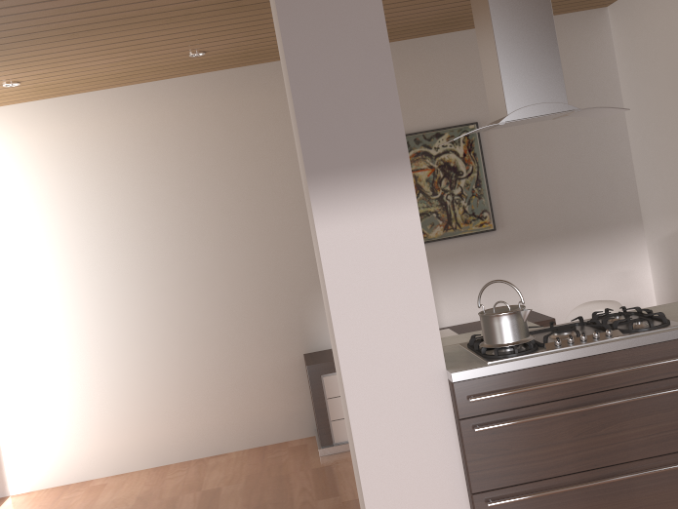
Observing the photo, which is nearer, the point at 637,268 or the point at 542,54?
the point at 542,54

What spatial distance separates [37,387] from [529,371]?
403 centimetres

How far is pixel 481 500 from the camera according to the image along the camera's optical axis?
3.29m

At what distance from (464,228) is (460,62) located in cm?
120

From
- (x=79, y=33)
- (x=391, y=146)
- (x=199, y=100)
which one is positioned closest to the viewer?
(x=391, y=146)

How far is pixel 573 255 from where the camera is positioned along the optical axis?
6.38 m

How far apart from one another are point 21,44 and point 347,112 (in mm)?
2081

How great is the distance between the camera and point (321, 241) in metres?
3.28

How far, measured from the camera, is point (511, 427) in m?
3.29

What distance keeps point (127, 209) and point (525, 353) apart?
3.61 m

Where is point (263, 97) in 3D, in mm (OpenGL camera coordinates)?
(-536, 1117, -6149)

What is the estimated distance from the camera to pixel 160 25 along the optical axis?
4.53 meters

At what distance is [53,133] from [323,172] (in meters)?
3.43

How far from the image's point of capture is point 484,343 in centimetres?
344

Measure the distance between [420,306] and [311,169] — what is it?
671 millimetres

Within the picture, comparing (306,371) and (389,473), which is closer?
(389,473)

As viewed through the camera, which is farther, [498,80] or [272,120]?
[272,120]

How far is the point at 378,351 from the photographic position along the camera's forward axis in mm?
3312

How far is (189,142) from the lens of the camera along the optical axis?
6.12 metres

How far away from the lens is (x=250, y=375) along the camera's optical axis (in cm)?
622

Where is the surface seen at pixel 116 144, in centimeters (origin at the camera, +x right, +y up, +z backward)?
(-157, 77, -608)

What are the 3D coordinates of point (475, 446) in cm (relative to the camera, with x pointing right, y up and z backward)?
(51, -72, -328)

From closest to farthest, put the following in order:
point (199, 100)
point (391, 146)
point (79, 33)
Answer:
point (391, 146)
point (79, 33)
point (199, 100)
